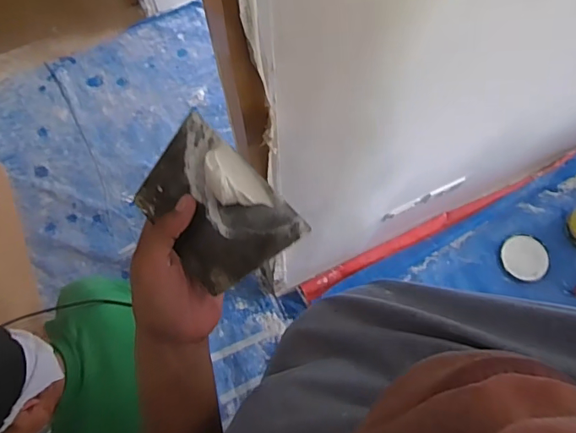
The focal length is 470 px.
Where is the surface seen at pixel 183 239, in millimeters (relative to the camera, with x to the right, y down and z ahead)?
(-86, 19, 386)

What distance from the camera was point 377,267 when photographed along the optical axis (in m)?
1.61

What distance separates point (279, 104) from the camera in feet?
1.87

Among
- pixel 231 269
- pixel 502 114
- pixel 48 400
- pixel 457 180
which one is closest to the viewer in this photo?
pixel 231 269

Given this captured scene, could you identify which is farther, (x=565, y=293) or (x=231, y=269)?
(x=565, y=293)

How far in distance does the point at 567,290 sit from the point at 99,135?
177.9cm

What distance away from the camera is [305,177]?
2.685ft

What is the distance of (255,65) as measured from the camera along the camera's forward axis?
47.0 centimetres

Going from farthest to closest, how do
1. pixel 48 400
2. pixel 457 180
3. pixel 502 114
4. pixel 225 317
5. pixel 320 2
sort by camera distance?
pixel 225 317, pixel 457 180, pixel 502 114, pixel 48 400, pixel 320 2

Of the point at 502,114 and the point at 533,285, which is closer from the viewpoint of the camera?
the point at 502,114

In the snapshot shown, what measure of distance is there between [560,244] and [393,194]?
2.859ft

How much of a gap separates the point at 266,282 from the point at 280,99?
1.11 m

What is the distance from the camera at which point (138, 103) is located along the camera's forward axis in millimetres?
1831

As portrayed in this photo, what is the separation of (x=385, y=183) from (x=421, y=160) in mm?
101

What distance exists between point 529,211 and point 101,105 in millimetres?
1661

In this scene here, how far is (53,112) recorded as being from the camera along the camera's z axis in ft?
5.91

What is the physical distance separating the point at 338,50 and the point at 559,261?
4.999ft

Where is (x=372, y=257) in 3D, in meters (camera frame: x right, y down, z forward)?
(0.293, 0.143, 1.637)

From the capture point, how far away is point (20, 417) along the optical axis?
66.8 cm

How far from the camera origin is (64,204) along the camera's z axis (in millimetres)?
1675

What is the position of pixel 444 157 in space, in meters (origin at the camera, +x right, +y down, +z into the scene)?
(0.398, -0.149, 1.193)

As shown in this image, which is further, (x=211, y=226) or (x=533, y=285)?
(x=533, y=285)

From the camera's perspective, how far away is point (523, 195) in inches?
65.60
